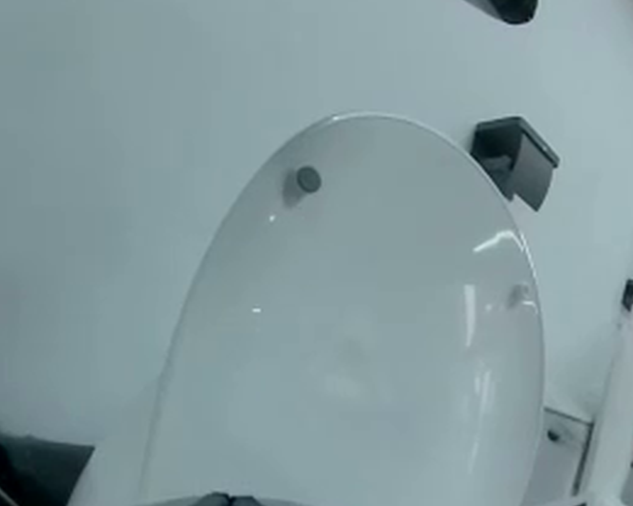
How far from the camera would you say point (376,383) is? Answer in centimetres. About 23.3 cm
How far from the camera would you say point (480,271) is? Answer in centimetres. About 30.8 cm
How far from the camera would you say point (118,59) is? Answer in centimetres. About 43.4 cm
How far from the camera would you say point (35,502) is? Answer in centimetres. About 27.9 cm
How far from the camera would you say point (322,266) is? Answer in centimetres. About 21.1 cm
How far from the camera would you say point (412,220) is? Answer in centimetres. About 26.2 cm
